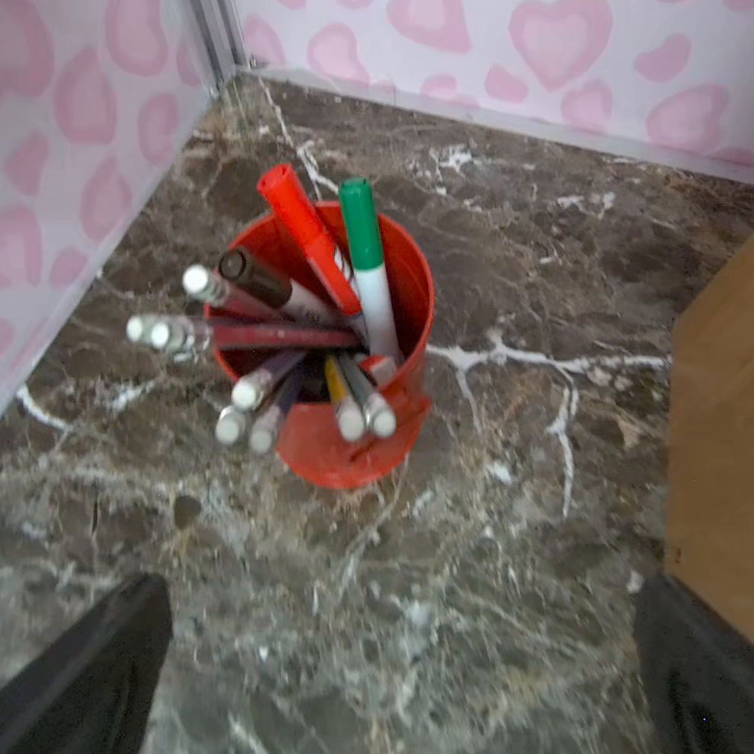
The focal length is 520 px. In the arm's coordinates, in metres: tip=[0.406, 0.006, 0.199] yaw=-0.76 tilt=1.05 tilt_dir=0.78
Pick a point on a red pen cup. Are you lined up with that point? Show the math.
Red pen cup: at (331, 462)
Spot straight below the gripper: (380, 642)
Offset right in the picture ≈ -0.024 m
Offset up in the picture ≈ 0.066 m
Picture right, in the arm's axes = (cos(yaw), sin(yaw)) = (cos(-0.76), sin(-0.76)) = (0.725, -0.689)
Picture up, in the arm's axes = (-sin(yaw), cos(yaw)) = (0.689, 0.725)
Move = offset right · picture right + offset up · picture up = -0.024 · (0.725, -0.689) + 0.066 · (0.689, 0.725) = (0.028, 0.064) m
Target = tip + move = (0.406, 0.006) + (0.028, 0.064) = (0.434, 0.070) m
Length of the move = √(0.028² + 0.064²) = 0.070 m
Lined up (within 0.02 m)? 0.070 ≥ 0.02, so no
